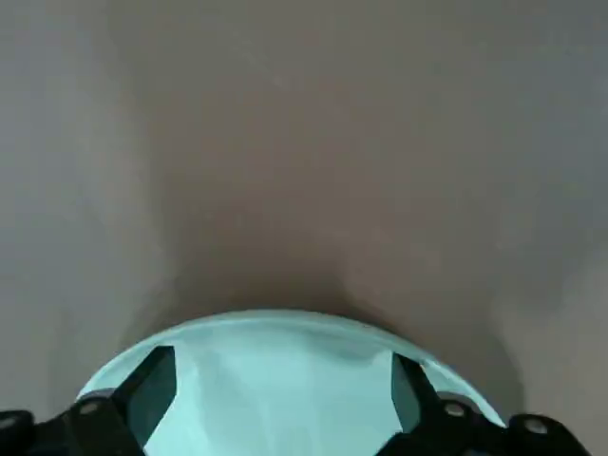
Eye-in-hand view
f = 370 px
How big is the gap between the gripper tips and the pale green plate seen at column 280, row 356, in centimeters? 0.5
